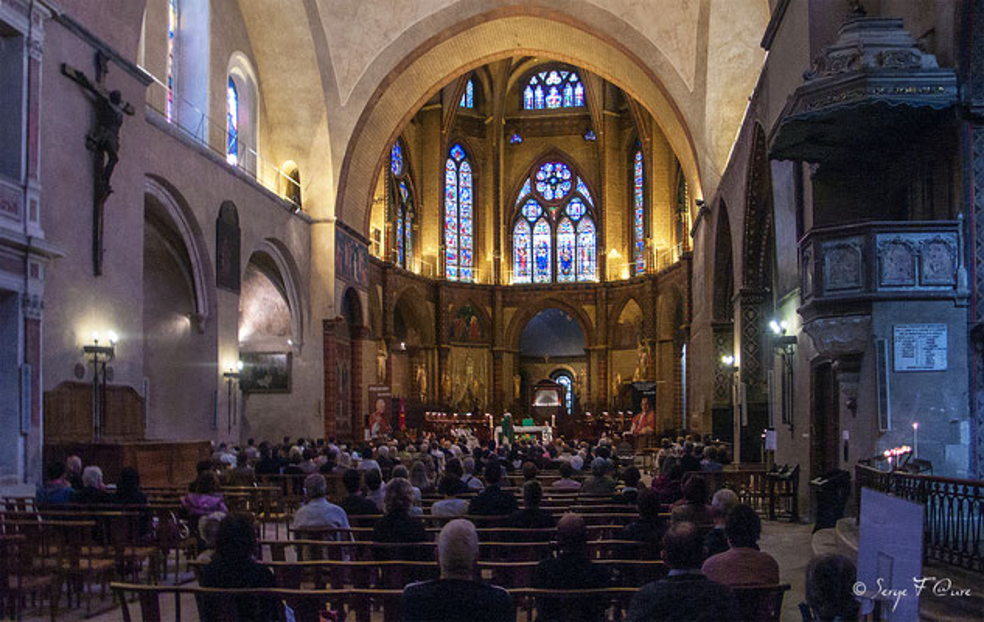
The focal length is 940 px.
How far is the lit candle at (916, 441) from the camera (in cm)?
953.5
